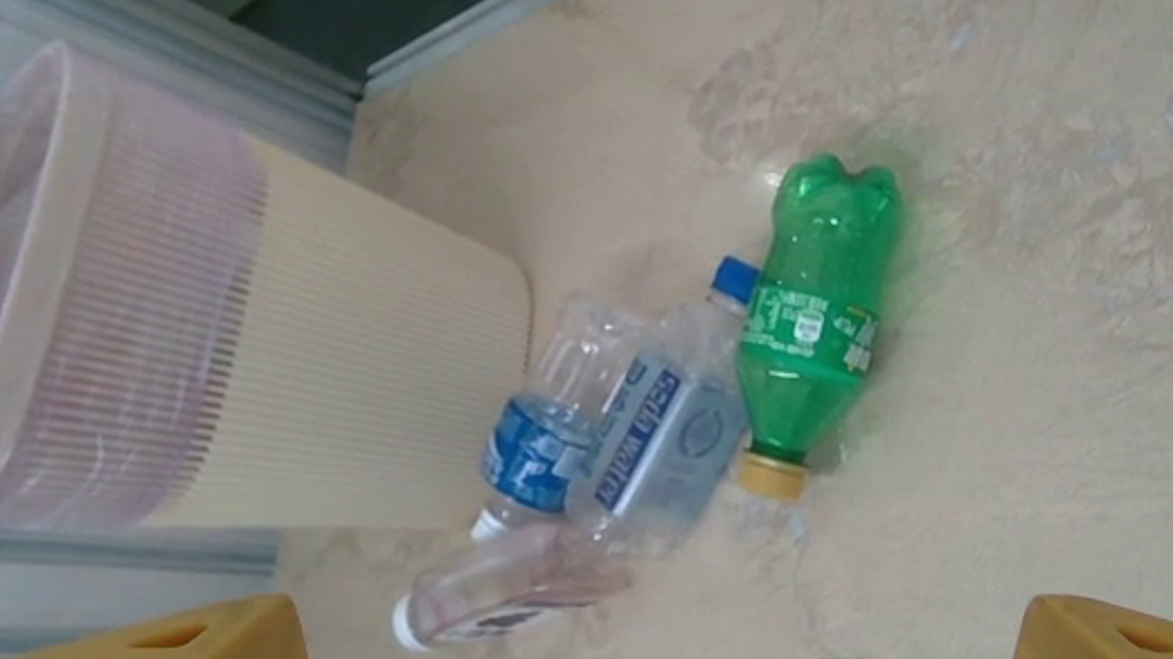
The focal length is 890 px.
Would the test x < width / 2 evaluate to true for the white cap at 404,635?

yes

Would the green bottle at 804,354 survive a crop that discards the left half of the image?

yes

Stitching this image onto the right end of a panorama, would the green bottle at 804,354 sit nearer the stitch line than the far edge?

no

If this photo were mirrored horizontally, would the yellow cap at 780,480 appear to the left or right of the white cap at 404,635?

left

